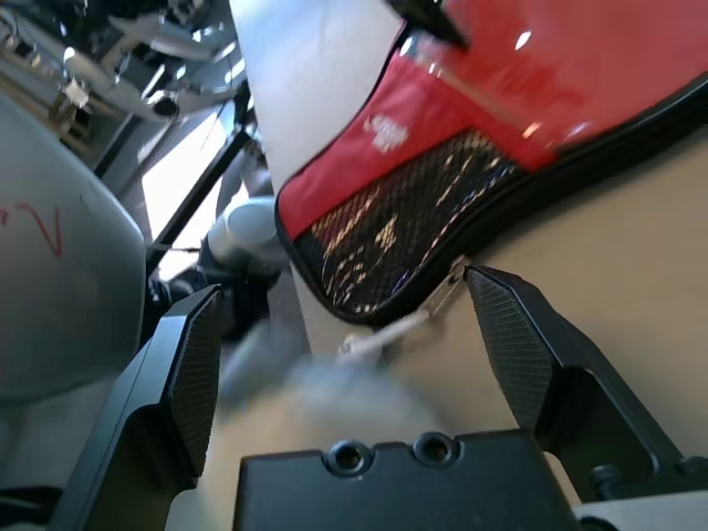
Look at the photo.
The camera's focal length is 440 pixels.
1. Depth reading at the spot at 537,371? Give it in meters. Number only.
0.090
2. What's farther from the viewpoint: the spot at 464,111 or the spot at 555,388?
spot at 464,111
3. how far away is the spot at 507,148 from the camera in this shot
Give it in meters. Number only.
0.181
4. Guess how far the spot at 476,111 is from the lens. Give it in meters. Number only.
0.194
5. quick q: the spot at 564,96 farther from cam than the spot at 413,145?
No.
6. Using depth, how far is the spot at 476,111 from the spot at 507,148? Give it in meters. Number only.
0.026
